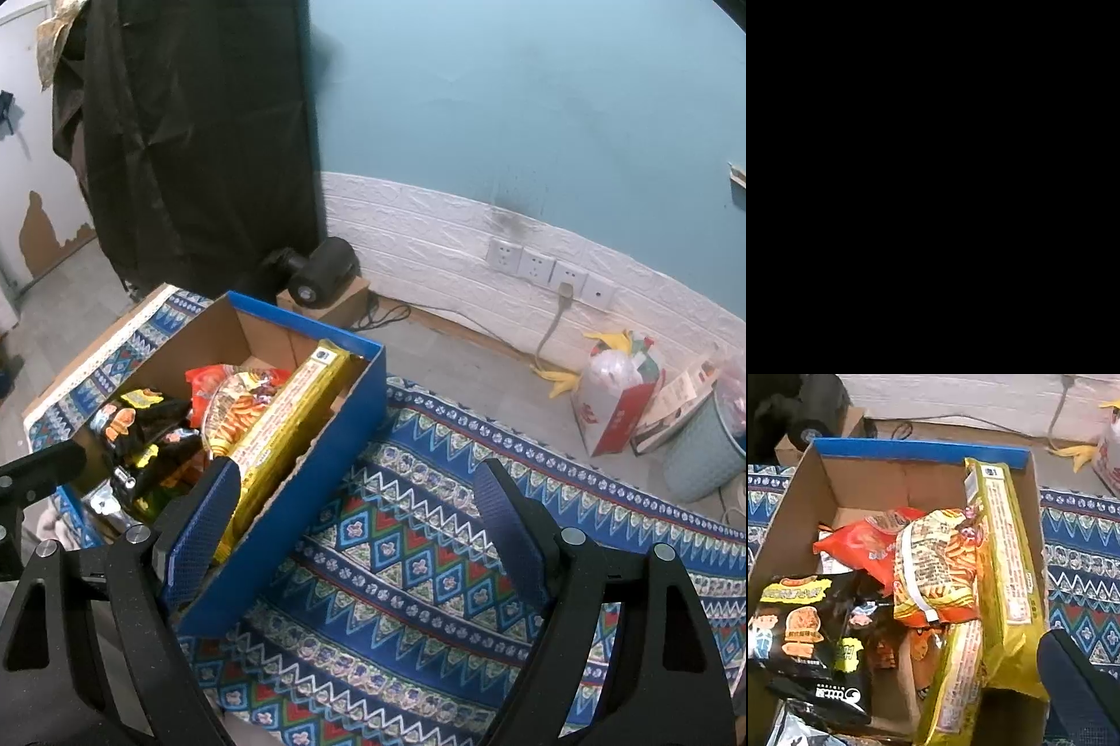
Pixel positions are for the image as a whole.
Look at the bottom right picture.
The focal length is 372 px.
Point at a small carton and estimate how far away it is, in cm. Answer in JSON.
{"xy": [853, 421], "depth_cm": 98.5}
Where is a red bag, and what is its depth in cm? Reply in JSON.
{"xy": [861, 542], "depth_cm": 29.8}
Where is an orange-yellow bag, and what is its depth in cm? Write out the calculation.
Position in the image: (939, 572)
Edges: (932, 511), (936, 628)
Span in the image = √((936 - 932)² + (628 - 511)²) = 117 px
Real span ≈ 8.5 cm
Distance from the camera = focal length × real span / span in the image = 372 × 8.5 / 117 = 27.0 cm
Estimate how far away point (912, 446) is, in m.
0.35
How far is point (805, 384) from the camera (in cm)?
92.5
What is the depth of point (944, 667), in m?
0.24
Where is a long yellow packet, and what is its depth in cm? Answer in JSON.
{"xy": [1006, 554], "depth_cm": 24.3}
